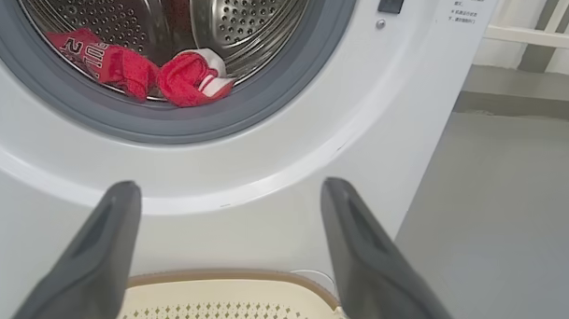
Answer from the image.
i need the depth for the point at [419, 103]
A: 97 cm B: 47 cm
=> B
depth from camera for the point at [220, 226]
A: 50 cm B: 79 cm C: 20 cm D: 32 cm
=> A
Report the depth value at the point at [152, 258].
A: 51 cm B: 11 cm C: 108 cm D: 24 cm
=> A
is the camera less than 90 cm away from the point at [309, 27]
A: Yes B: No
=> A
